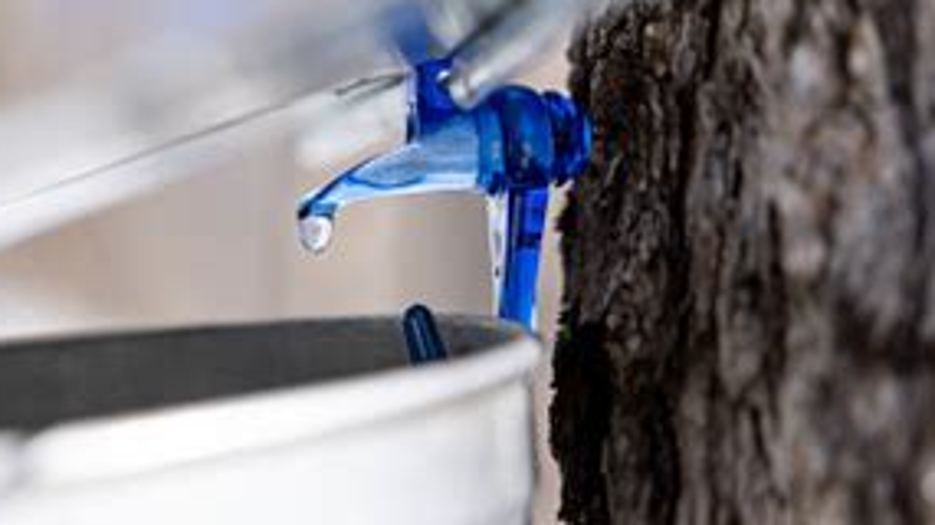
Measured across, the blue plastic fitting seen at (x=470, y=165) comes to 6 centimeters.
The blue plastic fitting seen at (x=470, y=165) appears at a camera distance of 63 centimeters.
